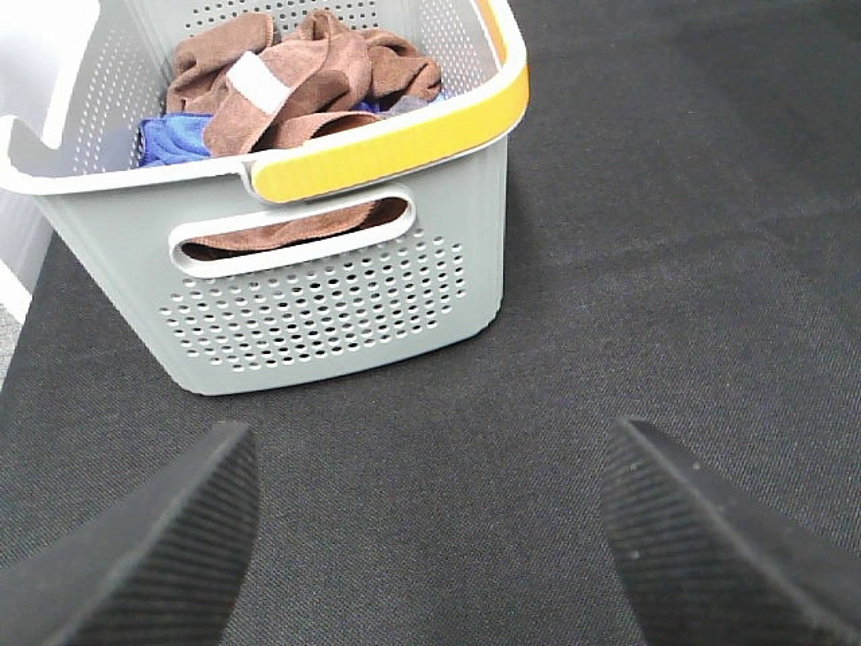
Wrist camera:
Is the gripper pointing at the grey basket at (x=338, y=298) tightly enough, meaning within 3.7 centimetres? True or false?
false

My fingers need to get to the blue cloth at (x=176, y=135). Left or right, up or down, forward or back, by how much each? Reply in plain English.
Expressed in the hand's own frame, the displacement to the blue cloth at (x=176, y=135) is 18.0 centimetres left, 0.6 centimetres up and 40.5 centimetres forward.

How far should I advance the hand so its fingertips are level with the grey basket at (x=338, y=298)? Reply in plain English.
The fingertips would draw level with the grey basket at (x=338, y=298) after a forward move of 25.5 centimetres.

